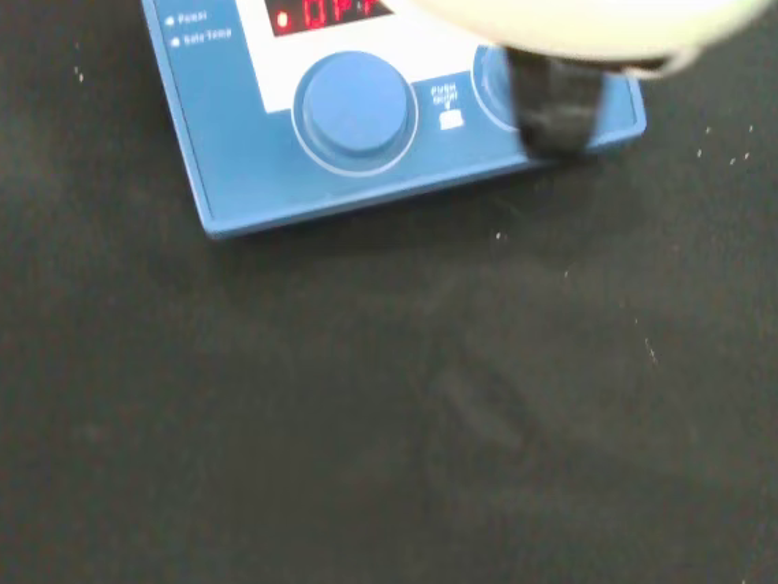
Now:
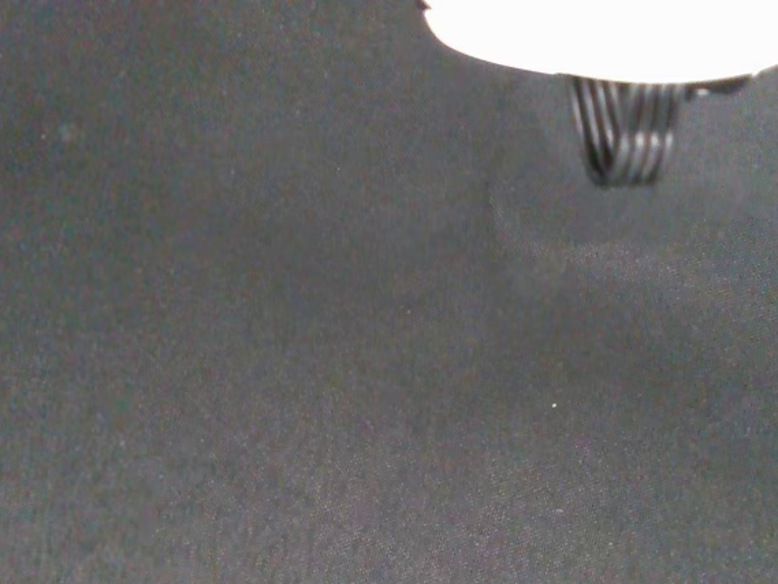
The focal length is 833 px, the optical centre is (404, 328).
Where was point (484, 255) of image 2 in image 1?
[420, 503]
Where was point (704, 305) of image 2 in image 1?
[596, 534]
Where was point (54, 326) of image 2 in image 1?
out of view
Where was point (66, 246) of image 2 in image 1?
[83, 521]
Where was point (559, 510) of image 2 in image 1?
out of view
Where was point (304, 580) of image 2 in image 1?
out of view
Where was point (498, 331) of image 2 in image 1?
[436, 566]
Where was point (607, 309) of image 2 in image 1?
[521, 542]
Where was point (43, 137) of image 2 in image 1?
[70, 435]
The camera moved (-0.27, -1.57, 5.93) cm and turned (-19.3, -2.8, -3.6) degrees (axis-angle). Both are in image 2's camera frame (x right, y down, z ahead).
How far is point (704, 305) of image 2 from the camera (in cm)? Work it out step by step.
In image 1: (596, 534)
Lens distortion: small
Without the rotation = (596, 534) rotated by (19.3, 2.8, 3.6) degrees = (629, 263)
Disparity in x = 629 - 704 = -75 px
Pixels from centre = 629 - 404 = 225 px
Depth = (focal length · move right - pixels from centre · move ahead) / disparity = (833 · (-0.27) - 225 · 5.93) / (-75) = (-224.91 - 1334.25) / (-75) = -1559.16 / (-75) = 20.8 cm
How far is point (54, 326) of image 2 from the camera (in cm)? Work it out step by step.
In image 1: out of view, so can't triangulate
Depth by eye ≈ 20.8 cm
